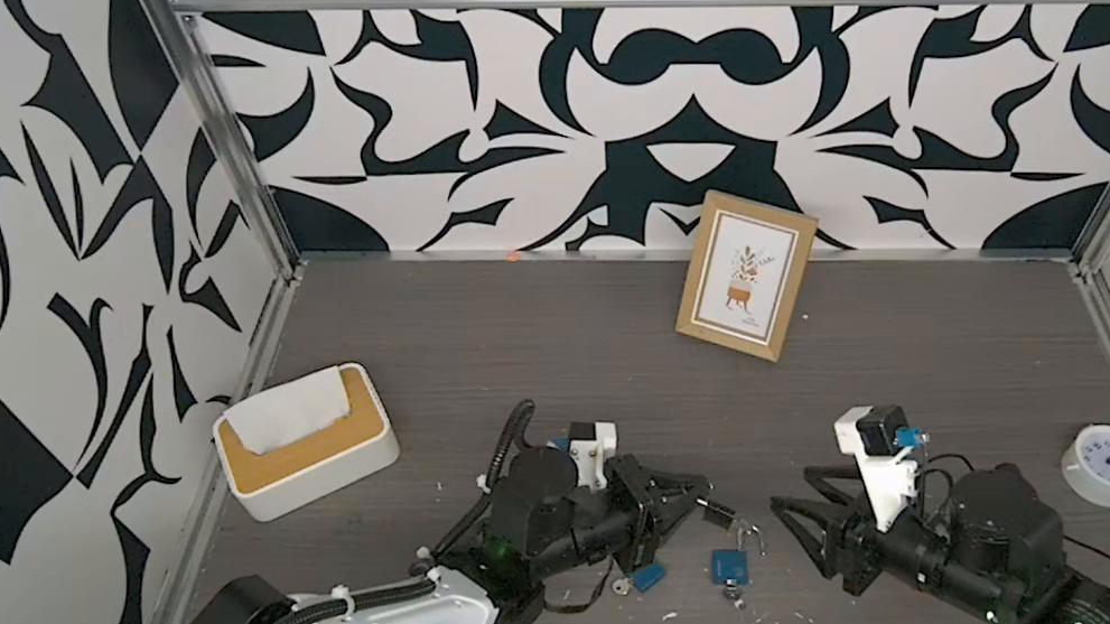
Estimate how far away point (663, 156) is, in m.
1.159
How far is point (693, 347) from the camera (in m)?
1.131
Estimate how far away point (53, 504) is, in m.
0.802
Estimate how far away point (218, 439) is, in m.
0.967
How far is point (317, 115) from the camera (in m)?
1.098
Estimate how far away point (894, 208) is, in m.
1.231
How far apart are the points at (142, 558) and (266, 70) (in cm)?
59.5
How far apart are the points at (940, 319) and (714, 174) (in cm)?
38.6
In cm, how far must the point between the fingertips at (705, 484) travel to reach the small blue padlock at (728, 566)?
15.0
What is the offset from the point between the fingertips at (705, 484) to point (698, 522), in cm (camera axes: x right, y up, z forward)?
0.1, -6.5, 13.7
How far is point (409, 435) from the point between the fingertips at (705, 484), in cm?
41.8
